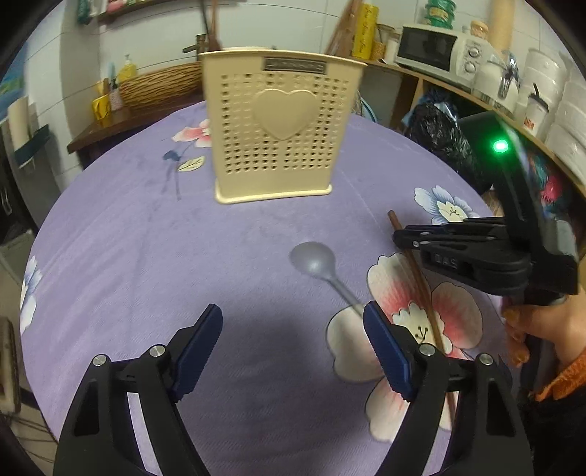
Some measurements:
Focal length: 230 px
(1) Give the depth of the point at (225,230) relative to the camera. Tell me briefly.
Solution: Relative to the camera, the point at (225,230) sits at a depth of 7.9 inches.
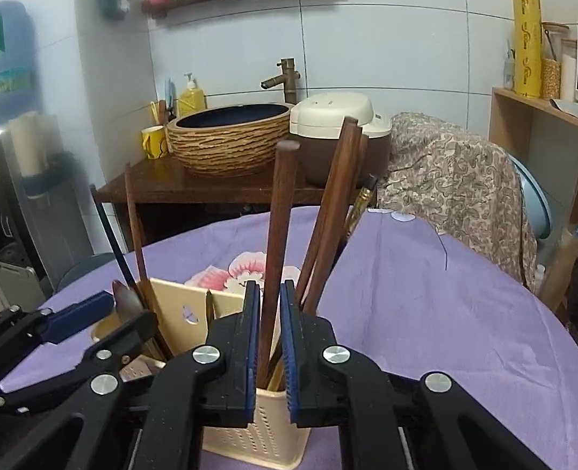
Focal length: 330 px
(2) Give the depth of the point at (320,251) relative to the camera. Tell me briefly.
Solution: Relative to the camera, the point at (320,251) sits at a depth of 6.8 inches.
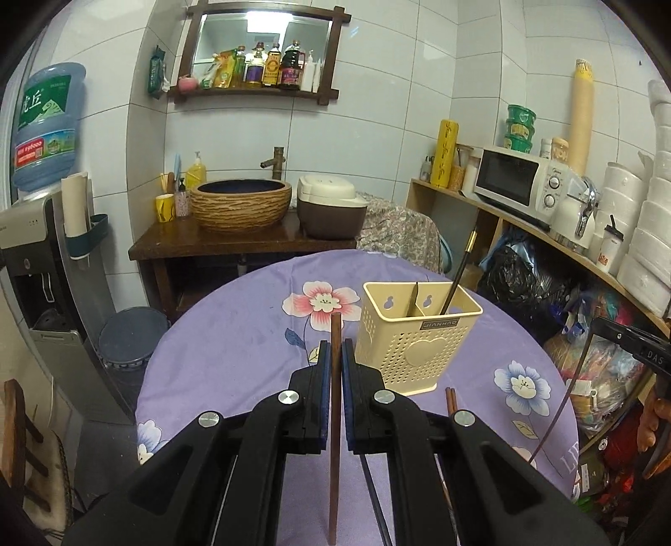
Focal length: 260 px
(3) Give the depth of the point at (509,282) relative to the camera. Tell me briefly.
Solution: Relative to the camera, the point at (509,282) sits at a depth of 28.9 inches.
